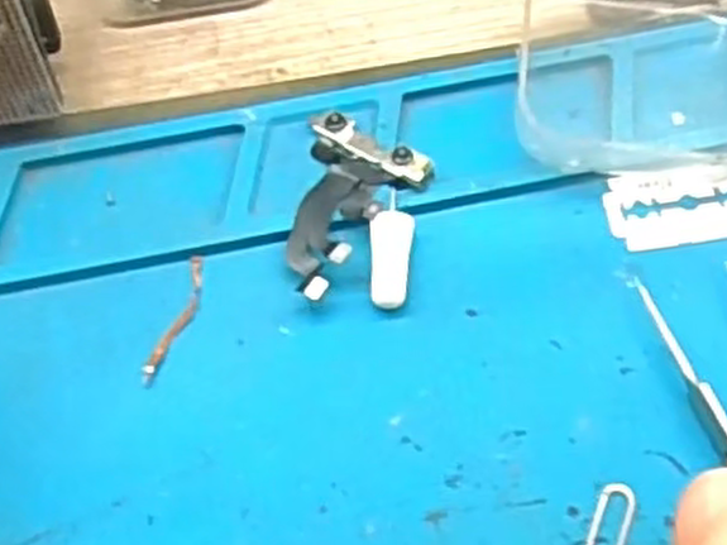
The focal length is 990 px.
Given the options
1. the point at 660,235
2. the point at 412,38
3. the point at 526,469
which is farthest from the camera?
the point at 412,38

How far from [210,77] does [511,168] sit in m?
0.092

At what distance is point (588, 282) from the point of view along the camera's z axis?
0.803 feet

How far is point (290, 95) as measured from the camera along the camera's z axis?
0.269 meters

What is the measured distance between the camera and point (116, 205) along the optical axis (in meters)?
0.256

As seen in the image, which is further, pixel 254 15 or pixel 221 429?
pixel 254 15

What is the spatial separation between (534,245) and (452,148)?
1.35 inches

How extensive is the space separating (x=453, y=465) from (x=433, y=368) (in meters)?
0.024

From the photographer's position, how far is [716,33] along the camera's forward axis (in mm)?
273

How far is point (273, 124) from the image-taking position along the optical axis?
26.2cm

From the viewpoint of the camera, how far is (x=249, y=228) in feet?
0.818

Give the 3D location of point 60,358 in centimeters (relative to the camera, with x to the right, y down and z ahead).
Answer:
(-7.3, 2.0, 23.7)

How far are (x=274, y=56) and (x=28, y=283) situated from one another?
96 millimetres

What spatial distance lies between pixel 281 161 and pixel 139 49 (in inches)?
2.46

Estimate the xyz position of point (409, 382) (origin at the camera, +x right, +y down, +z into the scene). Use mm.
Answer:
(11, 26, 234)

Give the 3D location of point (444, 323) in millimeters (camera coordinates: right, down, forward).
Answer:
(20, 12, 240)

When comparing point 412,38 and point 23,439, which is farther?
point 412,38

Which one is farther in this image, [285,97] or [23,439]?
[285,97]

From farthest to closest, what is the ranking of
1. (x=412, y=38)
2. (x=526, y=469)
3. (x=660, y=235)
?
(x=412, y=38) > (x=660, y=235) > (x=526, y=469)

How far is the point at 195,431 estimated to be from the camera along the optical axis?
0.229 metres

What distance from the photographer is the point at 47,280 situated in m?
0.246

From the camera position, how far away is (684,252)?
24.9 centimetres

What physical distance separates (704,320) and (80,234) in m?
0.157
